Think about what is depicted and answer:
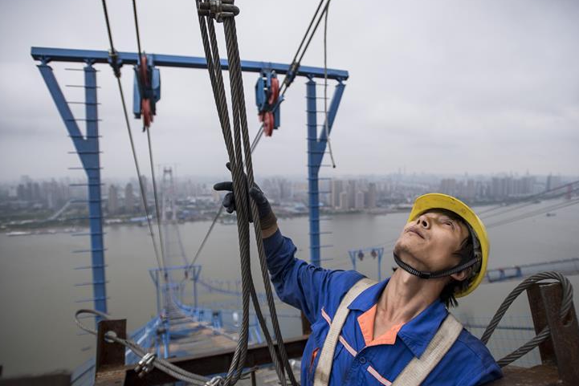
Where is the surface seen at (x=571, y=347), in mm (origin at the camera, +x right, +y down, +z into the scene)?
(890, 490, 1080)

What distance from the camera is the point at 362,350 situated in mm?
1298

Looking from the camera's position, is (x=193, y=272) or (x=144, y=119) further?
(x=193, y=272)

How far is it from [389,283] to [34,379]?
1338mm

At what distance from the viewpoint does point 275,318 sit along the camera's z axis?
53.9 inches

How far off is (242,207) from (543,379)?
1100mm

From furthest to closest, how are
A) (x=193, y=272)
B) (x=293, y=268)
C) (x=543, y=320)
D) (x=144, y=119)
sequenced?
1. (x=193, y=272)
2. (x=144, y=119)
3. (x=293, y=268)
4. (x=543, y=320)

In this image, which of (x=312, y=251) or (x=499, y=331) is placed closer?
(x=312, y=251)

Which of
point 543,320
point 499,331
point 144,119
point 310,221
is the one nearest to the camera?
point 543,320

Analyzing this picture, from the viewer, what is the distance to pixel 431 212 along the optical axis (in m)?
1.62

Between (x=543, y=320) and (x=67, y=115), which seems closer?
(x=543, y=320)

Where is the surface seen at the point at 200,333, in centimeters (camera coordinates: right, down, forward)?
(-254, 404, 1022)

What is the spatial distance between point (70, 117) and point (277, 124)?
11.5 ft

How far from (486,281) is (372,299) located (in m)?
13.8

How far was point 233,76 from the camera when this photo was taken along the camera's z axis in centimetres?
115

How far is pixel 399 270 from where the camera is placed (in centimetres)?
156

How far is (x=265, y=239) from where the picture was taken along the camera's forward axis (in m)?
1.70

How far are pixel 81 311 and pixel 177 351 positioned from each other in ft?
25.3

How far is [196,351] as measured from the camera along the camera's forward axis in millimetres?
8694

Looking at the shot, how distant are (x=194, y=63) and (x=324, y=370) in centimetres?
648

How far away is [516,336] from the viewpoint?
858 centimetres

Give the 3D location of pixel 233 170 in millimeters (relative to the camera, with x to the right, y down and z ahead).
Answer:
(-186, -73, 1204)

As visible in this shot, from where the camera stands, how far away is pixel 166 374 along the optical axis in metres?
1.88
